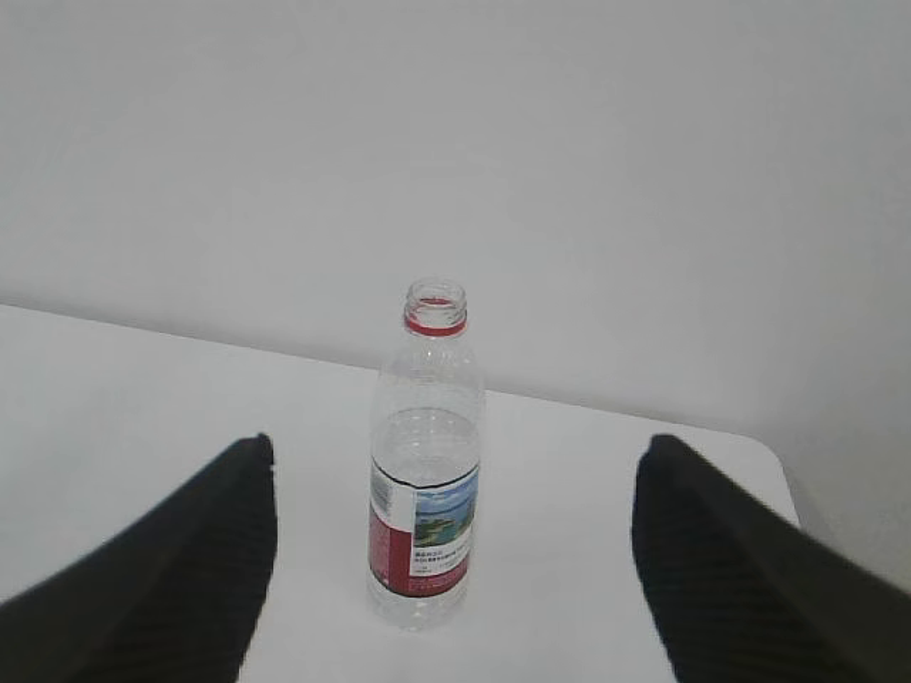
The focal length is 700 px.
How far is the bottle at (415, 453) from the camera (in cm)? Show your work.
Physical size: about 5.6 cm
Endpoints: (371, 449), (478, 459)
Apparent size = sqrt((478 - 371)^2 + (459 - 449)^2) = 107 px
Distance from the camera = focal length * physical size / apparent size = 700 * 5.6 / 107 = 36.6 cm
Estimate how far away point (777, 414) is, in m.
0.614
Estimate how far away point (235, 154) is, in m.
0.592
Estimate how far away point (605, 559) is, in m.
0.484
